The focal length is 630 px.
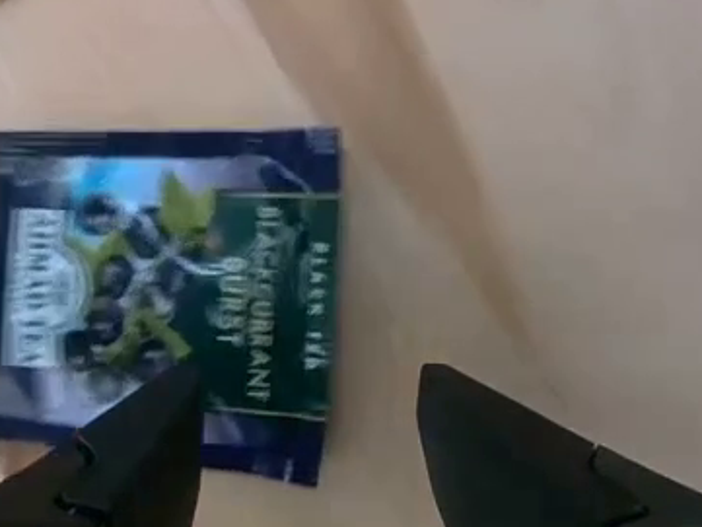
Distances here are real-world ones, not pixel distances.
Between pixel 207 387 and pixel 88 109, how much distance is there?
6.5 cm

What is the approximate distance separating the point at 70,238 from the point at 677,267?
11.5cm

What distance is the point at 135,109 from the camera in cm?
13.0

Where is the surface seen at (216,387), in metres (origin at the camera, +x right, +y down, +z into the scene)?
(-0.026, 0.024, 0.118)

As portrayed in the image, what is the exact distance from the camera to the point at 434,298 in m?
0.12

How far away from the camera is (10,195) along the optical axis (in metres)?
0.12

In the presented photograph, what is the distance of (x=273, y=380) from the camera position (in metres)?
0.12

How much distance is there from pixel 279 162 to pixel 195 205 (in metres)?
0.02

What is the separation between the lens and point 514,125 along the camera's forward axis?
0.12 metres

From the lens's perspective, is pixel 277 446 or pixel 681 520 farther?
pixel 277 446

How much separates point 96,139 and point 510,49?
0.08 metres

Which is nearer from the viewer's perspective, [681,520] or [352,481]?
[681,520]

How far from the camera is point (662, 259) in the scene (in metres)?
0.12

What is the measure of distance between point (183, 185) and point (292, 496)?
65 mm

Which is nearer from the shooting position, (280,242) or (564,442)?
(564,442)

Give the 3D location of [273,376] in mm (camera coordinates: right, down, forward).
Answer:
(-15, 21, 118)

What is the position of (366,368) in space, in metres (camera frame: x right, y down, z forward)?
(0.003, 0.020, 0.121)

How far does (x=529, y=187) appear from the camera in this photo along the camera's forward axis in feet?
0.40

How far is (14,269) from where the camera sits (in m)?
0.12

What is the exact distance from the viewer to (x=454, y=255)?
12.3cm

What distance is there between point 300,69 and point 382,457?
0.08 m
